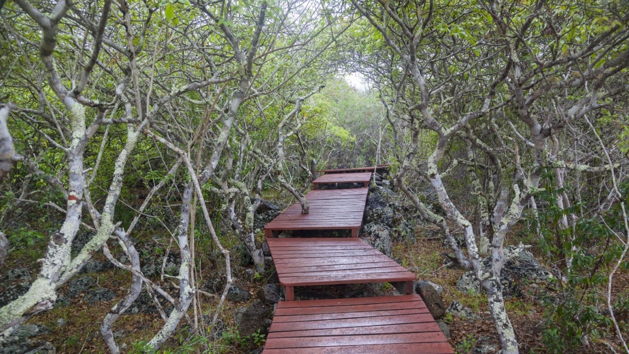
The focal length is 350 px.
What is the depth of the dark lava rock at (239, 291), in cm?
505.1
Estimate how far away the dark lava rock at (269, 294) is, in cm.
469.5
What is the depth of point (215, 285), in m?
5.195
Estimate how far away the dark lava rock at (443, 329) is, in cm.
419.1
